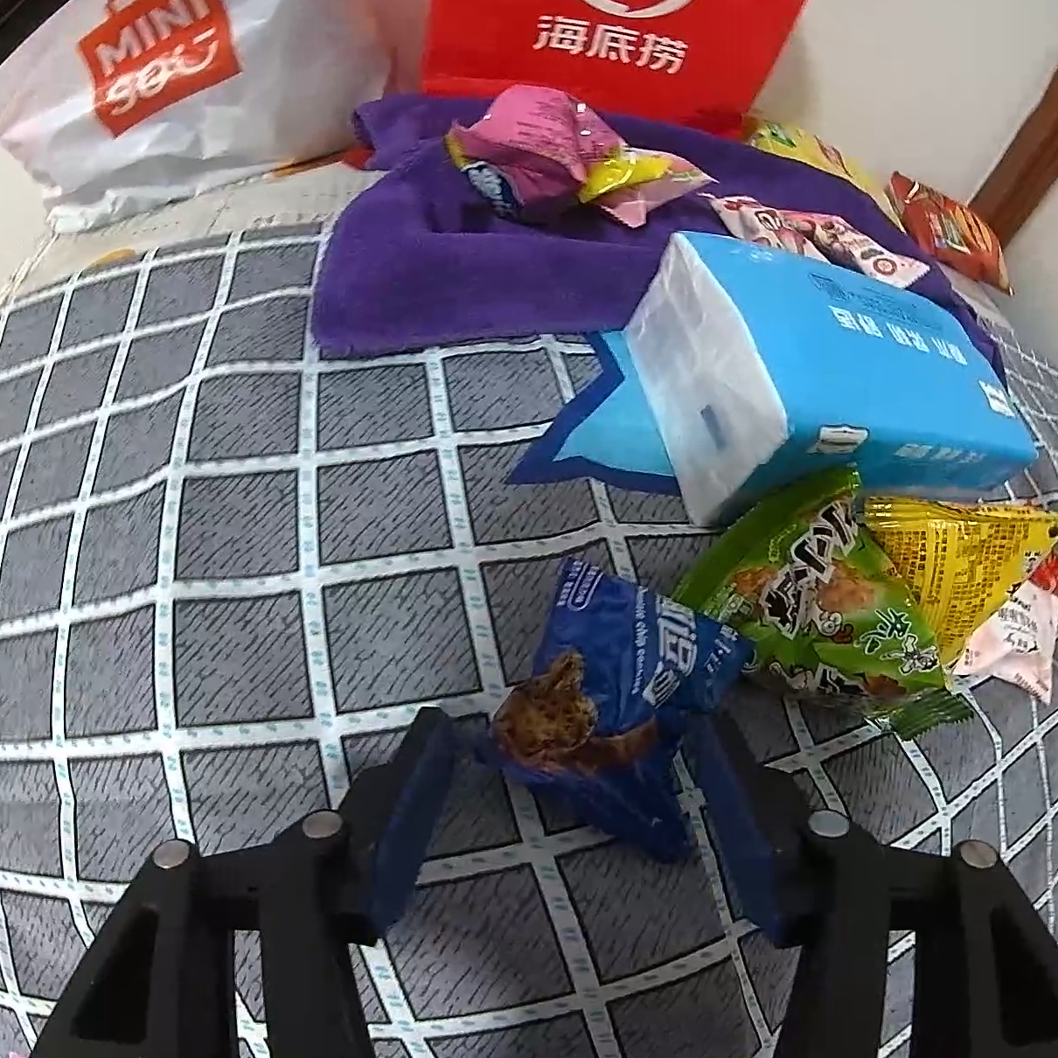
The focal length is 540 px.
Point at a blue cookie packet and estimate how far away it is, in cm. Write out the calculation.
Pixel: (624, 660)
Endpoints: (577, 813), (674, 601)
Apparent span = sqrt((674 - 577)^2 + (813 - 601)^2) = 233 px
Physical span ≈ 5.4 cm
Depth = focal length * physical span / apparent span = 540 * 5.4 / 233 = 12.5 cm
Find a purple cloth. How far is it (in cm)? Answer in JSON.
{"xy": [420, 265], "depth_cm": 14.4}
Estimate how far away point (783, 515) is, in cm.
13.9
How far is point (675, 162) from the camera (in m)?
0.213
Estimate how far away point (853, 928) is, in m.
0.051
